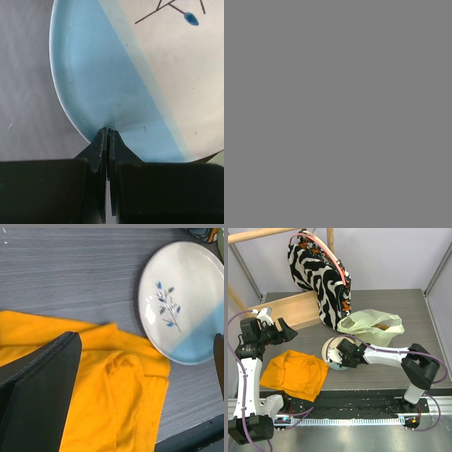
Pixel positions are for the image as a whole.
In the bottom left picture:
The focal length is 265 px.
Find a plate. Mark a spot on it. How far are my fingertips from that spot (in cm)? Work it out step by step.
Where the fingertips would meet: at (146, 335), depth: about 14.9 cm
Plate: at (184, 298), depth: about 45.2 cm
Ahead = object depth - fingertip depth = 45.2 - 14.9 = 30.3 cm
Right of the fingertips: about 5.9 cm
Down from the fingertips: about -2.6 cm
Straight-line distance = sqrt(ahead^2 + right^2 + down^2) = sqrt(30.3^2 + 5.9^2 + (-2.6)^2) = 31.0 cm
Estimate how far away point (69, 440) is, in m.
0.329
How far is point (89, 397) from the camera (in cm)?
34.7
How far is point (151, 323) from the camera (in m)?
0.416
